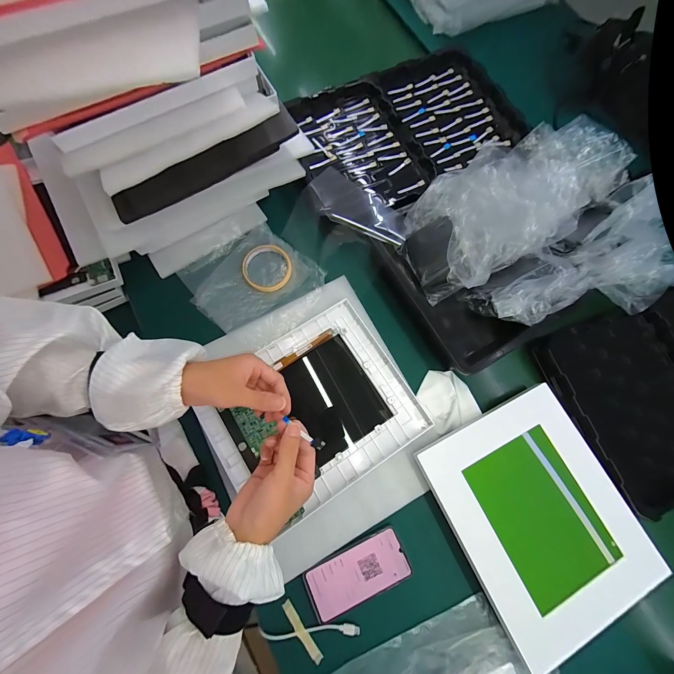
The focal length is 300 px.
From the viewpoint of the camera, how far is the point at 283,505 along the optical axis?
0.283m

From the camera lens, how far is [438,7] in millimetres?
683

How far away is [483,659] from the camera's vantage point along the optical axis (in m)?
0.398

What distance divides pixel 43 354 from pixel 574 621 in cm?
69.5

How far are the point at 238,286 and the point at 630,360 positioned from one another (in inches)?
28.11

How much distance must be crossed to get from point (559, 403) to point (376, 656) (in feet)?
1.521

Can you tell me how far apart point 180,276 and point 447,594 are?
0.668m

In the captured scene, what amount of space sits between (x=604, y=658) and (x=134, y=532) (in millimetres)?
770

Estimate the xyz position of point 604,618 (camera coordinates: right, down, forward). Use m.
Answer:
(0.349, 0.367, 0.388)

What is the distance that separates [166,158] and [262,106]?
0.131m

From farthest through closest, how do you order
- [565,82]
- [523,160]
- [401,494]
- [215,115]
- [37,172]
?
[565,82]
[37,172]
[523,160]
[401,494]
[215,115]

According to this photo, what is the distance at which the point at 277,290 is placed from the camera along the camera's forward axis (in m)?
0.541

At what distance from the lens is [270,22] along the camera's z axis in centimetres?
98.6

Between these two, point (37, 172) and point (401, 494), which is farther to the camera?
point (37, 172)

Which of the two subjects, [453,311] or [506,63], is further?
[506,63]

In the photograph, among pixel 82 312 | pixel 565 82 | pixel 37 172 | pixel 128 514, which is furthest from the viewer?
pixel 565 82

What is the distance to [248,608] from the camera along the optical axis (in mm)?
263

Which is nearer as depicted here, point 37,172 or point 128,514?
point 128,514

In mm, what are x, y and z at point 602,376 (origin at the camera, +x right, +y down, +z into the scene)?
(447, 66, 501)

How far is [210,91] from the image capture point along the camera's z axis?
364 mm

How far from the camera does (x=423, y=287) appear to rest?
542mm

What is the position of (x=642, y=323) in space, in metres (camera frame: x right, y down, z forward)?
(0.555, -0.025, 0.541)

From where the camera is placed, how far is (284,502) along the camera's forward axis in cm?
28.5
